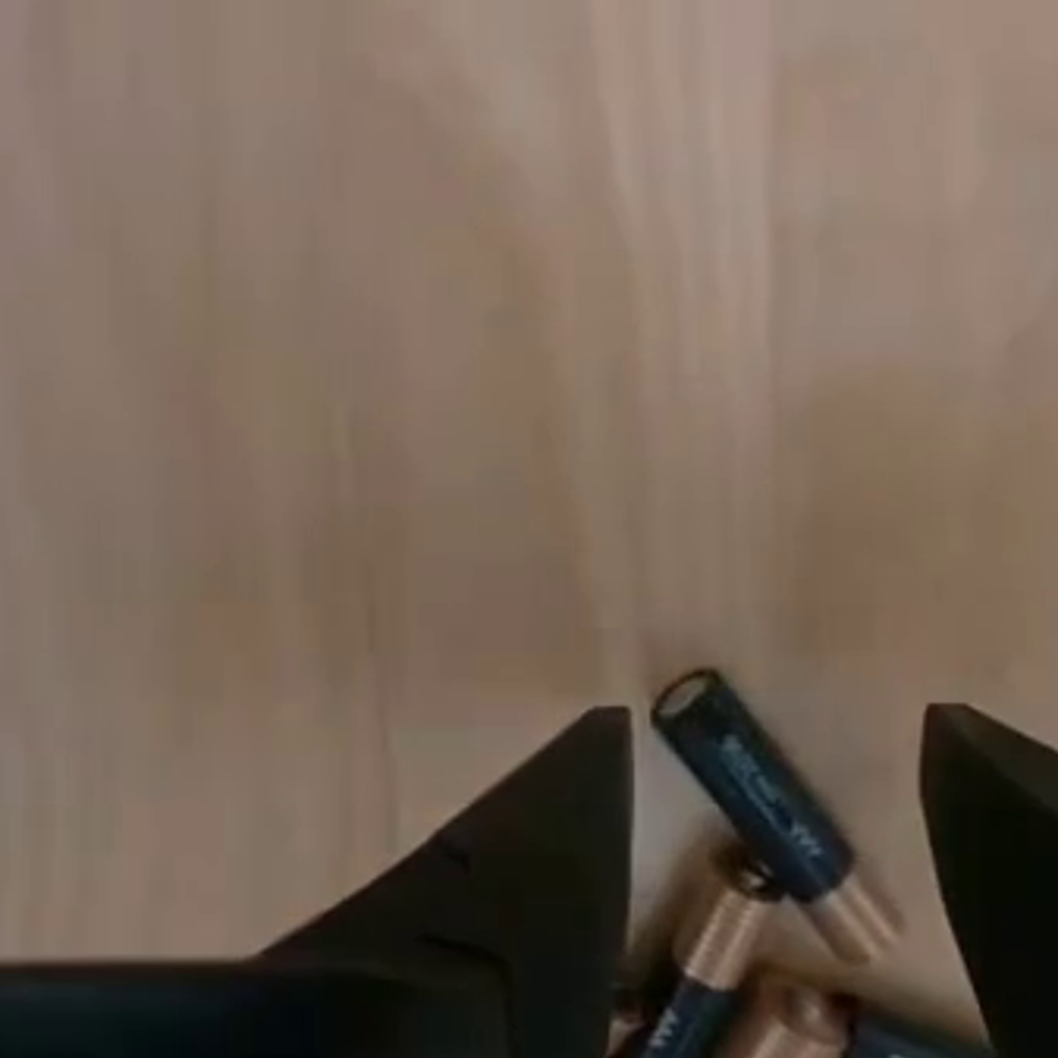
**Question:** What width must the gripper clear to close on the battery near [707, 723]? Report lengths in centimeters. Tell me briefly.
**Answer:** Best guess: 1.0 centimeters.

